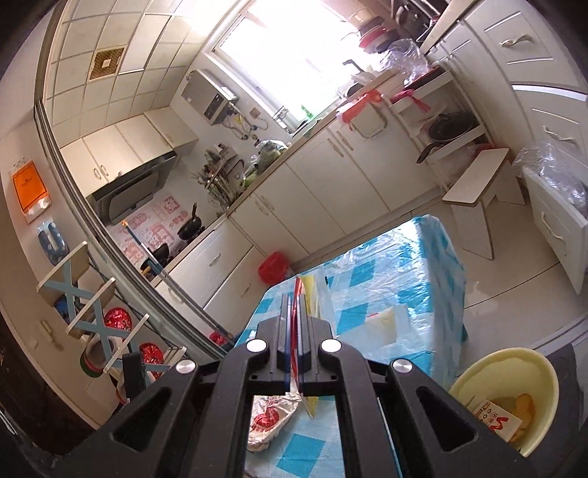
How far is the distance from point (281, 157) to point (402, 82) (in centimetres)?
88.3

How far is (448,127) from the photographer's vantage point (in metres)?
0.770

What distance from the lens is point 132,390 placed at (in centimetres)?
18.9

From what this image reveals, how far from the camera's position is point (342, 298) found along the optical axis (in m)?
0.412

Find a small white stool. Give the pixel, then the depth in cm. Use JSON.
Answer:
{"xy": [478, 184], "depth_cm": 56.0}

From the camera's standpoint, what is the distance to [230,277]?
166.2 cm

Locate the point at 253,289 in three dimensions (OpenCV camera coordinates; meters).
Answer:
(-0.323, 0.341, 1.754)

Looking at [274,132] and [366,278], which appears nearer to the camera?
[366,278]

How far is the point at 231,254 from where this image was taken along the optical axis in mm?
1755

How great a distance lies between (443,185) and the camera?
2.950 feet

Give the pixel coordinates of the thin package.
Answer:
[309,290]

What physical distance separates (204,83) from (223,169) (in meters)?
0.917

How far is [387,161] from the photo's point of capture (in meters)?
1.148

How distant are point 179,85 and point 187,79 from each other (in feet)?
0.990

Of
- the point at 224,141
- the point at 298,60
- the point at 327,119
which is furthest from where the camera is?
the point at 224,141

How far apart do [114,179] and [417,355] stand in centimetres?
199.0

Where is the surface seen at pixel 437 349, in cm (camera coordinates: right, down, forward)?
(16.3, 11.7, 20.2)

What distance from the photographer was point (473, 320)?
50.9 cm

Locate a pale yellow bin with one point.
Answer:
(514, 371)

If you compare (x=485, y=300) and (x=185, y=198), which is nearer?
(x=485, y=300)
